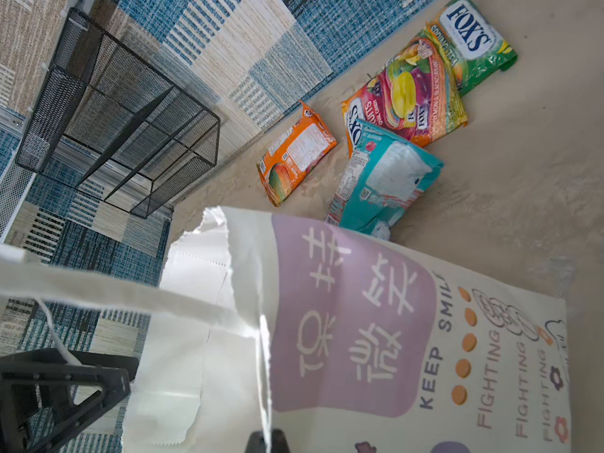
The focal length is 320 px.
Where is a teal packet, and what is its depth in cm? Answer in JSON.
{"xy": [393, 169], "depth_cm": 36.5}
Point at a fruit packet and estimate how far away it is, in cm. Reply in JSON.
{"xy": [306, 142], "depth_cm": 53.3}
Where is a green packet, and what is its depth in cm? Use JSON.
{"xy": [478, 52], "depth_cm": 36.0}
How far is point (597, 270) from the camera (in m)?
0.25
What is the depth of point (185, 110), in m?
0.69
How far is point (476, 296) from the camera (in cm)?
16.9
